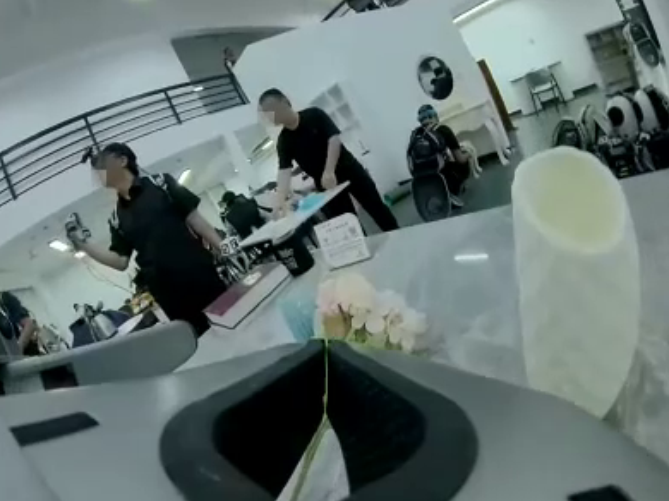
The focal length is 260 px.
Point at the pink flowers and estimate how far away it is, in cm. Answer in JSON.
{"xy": [366, 316], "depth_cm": 24.9}
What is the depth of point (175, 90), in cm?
424.3
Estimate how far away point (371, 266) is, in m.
0.560
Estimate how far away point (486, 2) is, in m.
3.539
